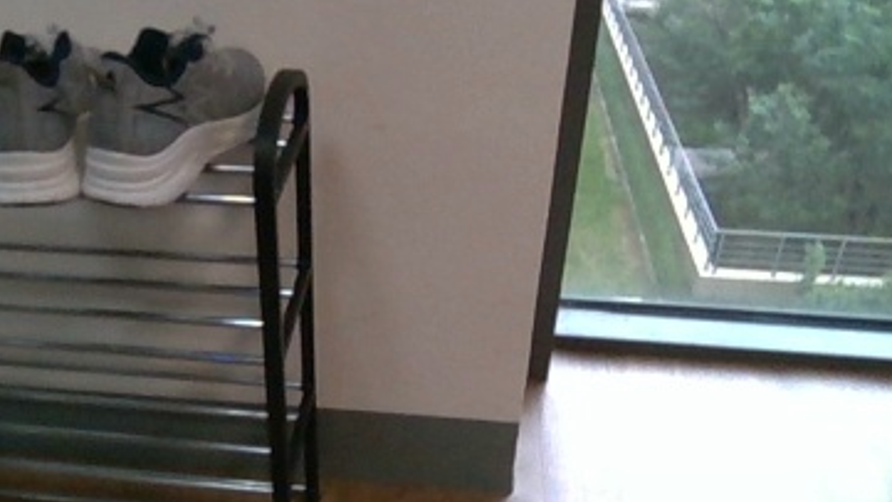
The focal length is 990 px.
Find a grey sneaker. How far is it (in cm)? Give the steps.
Pixel: (179, 100)
Edge pixels: (166, 201), (185, 32)
Size in the image = √((185 - 166)² + (201 - 32)²) = 170 px
True size ≈ 13.4 cm
Depth = focal length · true size / size in the image = 990 · 13.4 / 170 = 78.0 cm
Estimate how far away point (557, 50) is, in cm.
83.5
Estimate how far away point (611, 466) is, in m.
1.240
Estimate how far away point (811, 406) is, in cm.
132.9
